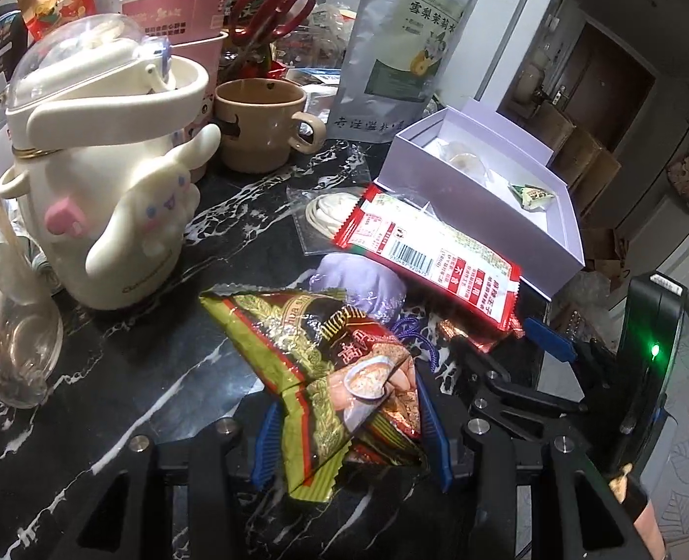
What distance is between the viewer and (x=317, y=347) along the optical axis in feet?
0.28

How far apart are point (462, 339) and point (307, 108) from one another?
27.3 cm

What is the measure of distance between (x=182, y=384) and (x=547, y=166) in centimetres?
71.9

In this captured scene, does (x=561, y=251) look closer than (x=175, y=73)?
No

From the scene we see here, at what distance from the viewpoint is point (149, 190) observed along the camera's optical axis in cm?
10.4

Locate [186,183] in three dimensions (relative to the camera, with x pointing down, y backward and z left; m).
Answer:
(-0.047, -0.128, 0.077)

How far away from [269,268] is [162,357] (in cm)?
9.4

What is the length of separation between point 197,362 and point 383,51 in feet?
1.10

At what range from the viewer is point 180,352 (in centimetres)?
15.4

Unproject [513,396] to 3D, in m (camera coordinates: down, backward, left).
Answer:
(0.062, -0.134, -0.090)

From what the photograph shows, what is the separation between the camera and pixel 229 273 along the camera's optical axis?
7.65 inches

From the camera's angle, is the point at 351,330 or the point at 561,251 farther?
the point at 561,251

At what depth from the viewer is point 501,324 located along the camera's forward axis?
0.19 metres

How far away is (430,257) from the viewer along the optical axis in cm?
19.3

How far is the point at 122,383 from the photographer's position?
0.429 ft

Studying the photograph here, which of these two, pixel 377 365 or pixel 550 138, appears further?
pixel 550 138

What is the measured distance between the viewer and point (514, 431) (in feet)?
0.38

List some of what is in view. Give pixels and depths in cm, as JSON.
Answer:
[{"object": "black marble table", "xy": [104, 351], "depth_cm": 13.7}]
